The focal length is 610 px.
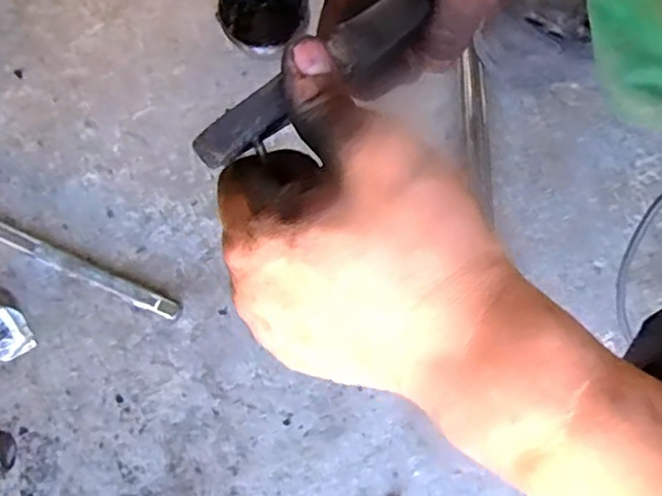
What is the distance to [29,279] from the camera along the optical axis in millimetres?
473

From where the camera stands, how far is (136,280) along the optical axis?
18.28 inches

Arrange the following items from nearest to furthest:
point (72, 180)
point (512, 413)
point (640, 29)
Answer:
point (512, 413) < point (640, 29) < point (72, 180)

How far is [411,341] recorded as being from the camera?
0.630 feet

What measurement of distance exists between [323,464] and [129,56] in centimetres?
36.4

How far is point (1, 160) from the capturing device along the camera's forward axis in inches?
19.48

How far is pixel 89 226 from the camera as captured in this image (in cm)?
48.0

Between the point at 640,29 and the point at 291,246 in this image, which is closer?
the point at 291,246

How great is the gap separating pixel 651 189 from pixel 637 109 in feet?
0.36

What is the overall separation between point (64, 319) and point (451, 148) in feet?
1.08

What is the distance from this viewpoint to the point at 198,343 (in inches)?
18.03

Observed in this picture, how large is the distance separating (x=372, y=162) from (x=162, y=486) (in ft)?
1.13

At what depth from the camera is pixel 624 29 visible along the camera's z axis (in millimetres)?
366

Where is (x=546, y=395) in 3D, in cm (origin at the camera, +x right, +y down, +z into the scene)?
(6.1, 4.2, 17.3)

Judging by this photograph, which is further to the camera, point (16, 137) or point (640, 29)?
point (16, 137)

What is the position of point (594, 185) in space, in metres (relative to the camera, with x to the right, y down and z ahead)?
(0.205, -0.049, 0.476)

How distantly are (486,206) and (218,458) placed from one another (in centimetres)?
27.4

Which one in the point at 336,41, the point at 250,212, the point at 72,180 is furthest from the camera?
the point at 72,180

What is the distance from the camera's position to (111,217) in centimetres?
48.1

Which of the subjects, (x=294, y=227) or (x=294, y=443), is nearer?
(x=294, y=227)

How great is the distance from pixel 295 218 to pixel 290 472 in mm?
299

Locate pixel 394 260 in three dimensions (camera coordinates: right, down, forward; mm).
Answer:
(19, 4, 186)

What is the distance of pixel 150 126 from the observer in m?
0.50
